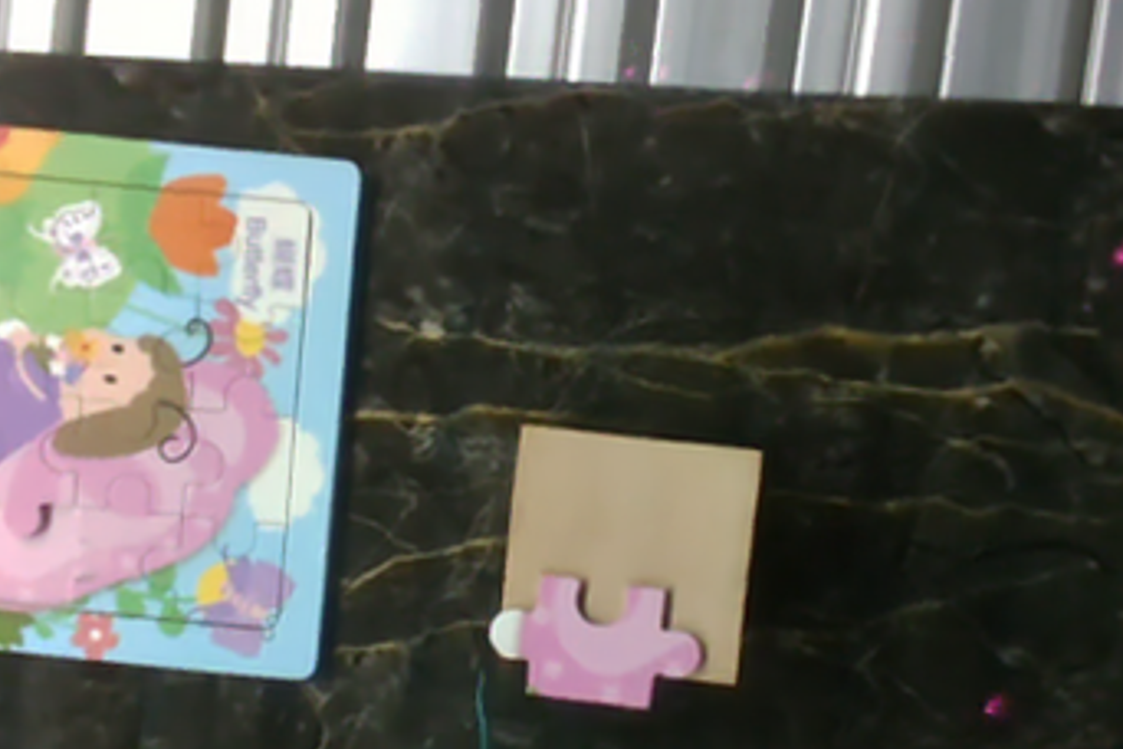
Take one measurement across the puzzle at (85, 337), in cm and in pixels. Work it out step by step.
Physical size ≈ 14.7 cm
Opposite edges: (57, 656), (104, 139)
Size in pixels = √((104 − 57)² + (656 − 139)²) = 519 px
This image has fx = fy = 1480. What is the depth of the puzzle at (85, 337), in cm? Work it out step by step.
Depth = focal length × physical size / size in pixels = 1480 × 14.7 / 519 = 41.9 cm
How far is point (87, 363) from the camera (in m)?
0.42
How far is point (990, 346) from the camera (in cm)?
41.4
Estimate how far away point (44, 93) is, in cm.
42.2
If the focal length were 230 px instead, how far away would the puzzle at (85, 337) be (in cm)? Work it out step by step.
Depth = focal length × physical size / size in pixels = 230 × 14.7 / 519 = 6.5 cm
